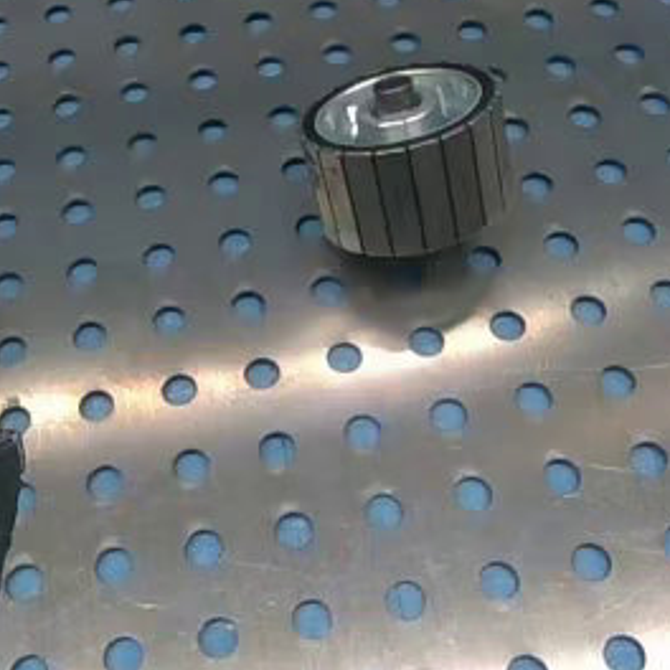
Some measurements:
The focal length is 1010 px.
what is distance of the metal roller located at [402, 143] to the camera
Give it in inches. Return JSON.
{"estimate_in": 8.2}

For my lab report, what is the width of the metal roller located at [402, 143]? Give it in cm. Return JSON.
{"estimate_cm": 4.0}

